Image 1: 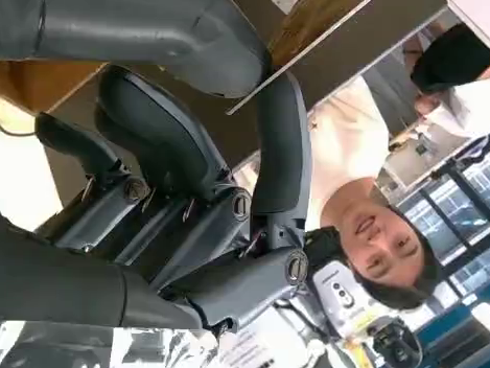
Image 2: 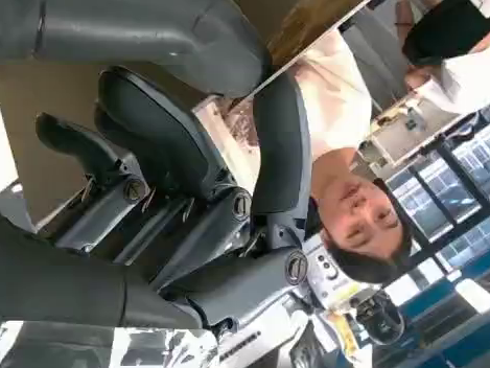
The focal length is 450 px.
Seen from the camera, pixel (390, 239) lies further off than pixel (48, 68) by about 46 cm.
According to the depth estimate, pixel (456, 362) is 360 cm from the camera.
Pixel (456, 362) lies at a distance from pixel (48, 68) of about 402 cm.
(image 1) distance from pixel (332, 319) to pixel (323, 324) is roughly 8 cm
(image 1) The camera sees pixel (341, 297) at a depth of 202 cm.
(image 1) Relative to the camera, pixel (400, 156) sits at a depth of 289 cm.
